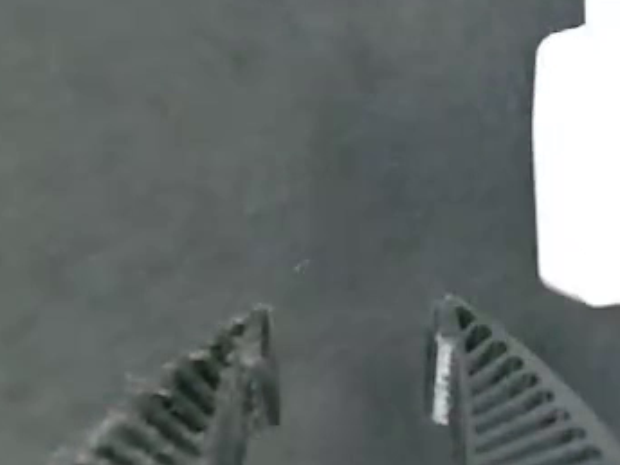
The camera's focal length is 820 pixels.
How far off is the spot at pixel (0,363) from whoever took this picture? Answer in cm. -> Maybe 14.4 centimeters.
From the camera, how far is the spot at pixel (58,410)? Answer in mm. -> Depth: 146 millimeters.
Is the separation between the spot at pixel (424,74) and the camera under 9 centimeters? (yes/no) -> No.
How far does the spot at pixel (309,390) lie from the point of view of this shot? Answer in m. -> It's about 0.151 meters away.
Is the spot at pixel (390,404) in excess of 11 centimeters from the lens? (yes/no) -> Yes.
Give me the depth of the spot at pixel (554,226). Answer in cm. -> The depth is 15.3 centimeters.
